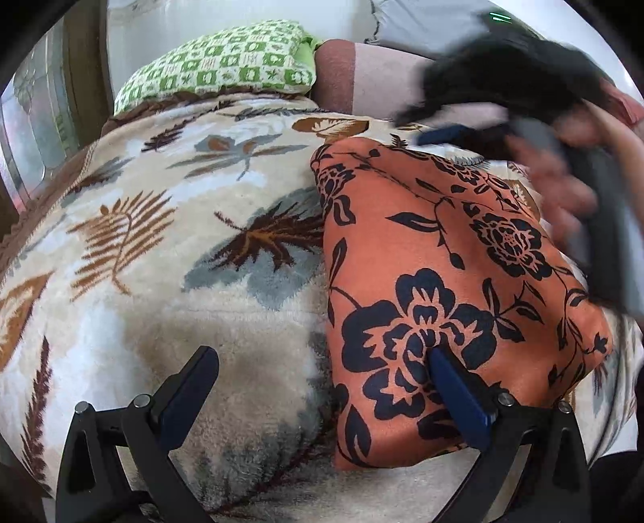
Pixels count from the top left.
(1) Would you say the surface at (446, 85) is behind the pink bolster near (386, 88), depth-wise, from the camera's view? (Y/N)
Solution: N
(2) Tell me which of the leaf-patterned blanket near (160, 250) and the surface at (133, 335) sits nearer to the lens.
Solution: the surface at (133, 335)
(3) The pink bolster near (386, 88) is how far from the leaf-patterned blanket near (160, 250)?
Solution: 22.7 inches
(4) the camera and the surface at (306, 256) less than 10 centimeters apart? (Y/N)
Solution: N
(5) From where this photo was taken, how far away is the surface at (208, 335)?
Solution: 5.0 inches
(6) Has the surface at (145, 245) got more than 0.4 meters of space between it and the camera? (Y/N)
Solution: N
